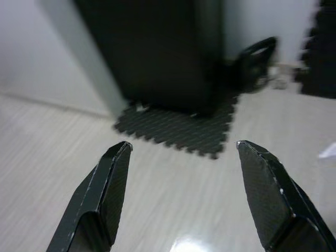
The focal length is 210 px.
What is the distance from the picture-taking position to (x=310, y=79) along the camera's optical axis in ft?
2.958

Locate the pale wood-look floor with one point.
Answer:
(63,141)

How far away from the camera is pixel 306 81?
3.019 feet

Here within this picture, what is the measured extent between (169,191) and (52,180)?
600 millimetres

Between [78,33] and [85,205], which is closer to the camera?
[85,205]

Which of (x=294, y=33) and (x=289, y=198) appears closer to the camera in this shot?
(x=289, y=198)

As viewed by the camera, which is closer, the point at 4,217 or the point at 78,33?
the point at 78,33

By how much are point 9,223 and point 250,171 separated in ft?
4.003

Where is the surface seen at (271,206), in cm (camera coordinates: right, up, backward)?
(3.6, -2.9, -7.6)

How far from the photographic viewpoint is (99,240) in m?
0.073

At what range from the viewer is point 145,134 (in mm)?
1043

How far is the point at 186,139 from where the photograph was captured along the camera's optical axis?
3.171ft

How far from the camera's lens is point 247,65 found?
0.952 metres

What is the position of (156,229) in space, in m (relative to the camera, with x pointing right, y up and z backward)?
(-0.053, -0.386, -0.794)

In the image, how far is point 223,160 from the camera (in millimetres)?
880

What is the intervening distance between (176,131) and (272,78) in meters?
0.542

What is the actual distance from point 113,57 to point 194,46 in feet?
1.137

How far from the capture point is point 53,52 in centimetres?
88.6
